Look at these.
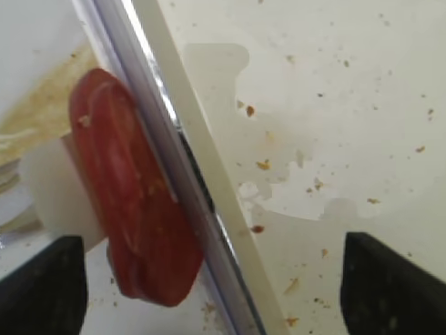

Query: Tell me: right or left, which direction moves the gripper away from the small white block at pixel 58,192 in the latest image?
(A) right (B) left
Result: A
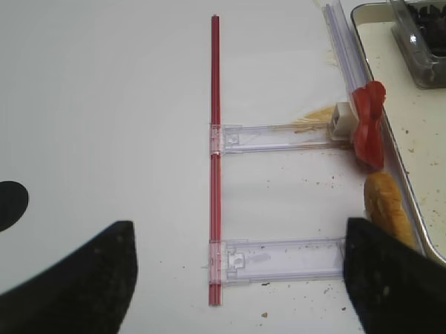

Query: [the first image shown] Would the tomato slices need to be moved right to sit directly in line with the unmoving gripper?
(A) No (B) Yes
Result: B
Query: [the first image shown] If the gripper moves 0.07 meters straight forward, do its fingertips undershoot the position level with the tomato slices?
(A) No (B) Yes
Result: A
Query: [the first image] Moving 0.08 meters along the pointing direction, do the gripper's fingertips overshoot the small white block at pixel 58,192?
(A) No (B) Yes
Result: B
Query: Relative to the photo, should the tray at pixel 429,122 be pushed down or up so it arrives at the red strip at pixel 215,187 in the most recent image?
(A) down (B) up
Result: A
